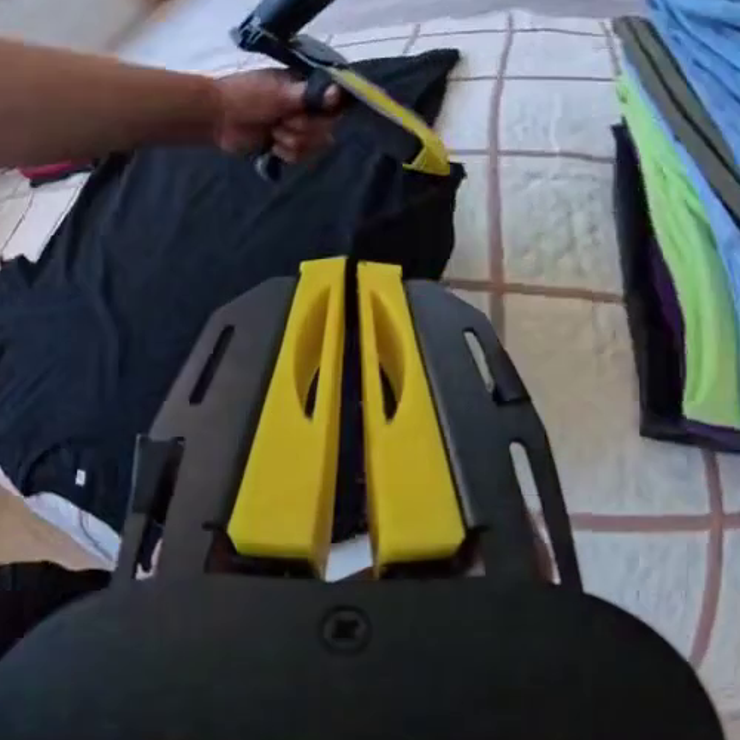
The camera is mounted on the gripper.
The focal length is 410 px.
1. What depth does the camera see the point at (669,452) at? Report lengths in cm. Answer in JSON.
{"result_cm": 25}
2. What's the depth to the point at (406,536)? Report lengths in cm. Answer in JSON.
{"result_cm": 6}
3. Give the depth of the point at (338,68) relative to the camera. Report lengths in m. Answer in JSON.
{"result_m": 0.26}
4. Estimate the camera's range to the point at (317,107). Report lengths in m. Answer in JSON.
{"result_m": 0.27}
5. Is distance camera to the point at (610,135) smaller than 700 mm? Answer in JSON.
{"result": true}
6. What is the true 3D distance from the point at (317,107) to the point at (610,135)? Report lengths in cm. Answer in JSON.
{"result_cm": 34}
